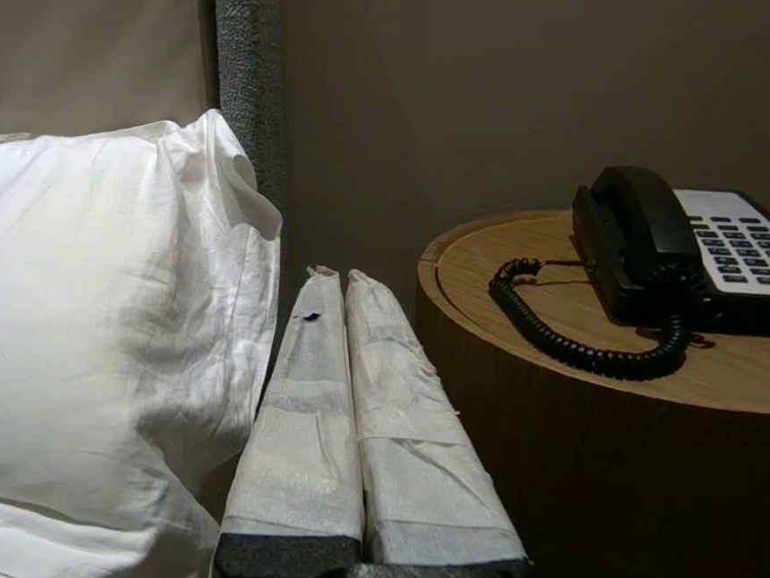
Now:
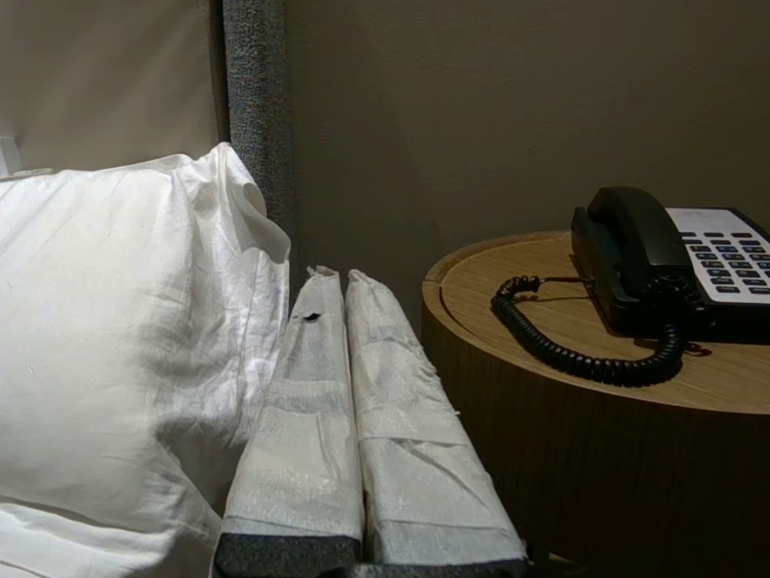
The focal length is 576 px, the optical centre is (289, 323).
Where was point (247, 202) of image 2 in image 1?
[237, 175]
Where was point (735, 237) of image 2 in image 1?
[743, 222]
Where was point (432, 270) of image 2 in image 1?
[428, 249]
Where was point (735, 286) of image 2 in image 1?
[743, 276]
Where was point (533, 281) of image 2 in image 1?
[534, 264]
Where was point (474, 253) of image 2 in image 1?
[471, 231]
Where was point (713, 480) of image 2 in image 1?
[713, 478]
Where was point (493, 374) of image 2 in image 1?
[490, 363]
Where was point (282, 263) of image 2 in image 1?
[272, 240]
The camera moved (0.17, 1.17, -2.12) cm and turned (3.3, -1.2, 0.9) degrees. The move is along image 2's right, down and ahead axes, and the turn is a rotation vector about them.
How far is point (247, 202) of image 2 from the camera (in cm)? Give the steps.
In image 1: (237, 175)
Lens distortion: small
Corrected for the turn = (237, 175) rotated by (-3.3, 1.2, -0.9) degrees = (248, 211)
Shift in y = 211 - 202 = 9 px, too small to triangulate
Depth: about 50.7 cm
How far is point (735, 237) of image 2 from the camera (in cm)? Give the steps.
In image 1: (743, 222)
Lens distortion: small
Corrected for the turn = (743, 222) rotated by (-3.3, 1.2, -0.9) degrees = (757, 247)
Shift in x = 757 - 735 = 22 px
Pixels from centre = 757 - 289 = 468 px
Depth = (focal length * move right - pixels from centre * move ahead) / shift = (576 * 0.17 - 468 * (-2.12)) / 22 = (97.92 - (-992.16)) / 22 = 1090.08 / 22 = 49.5 cm
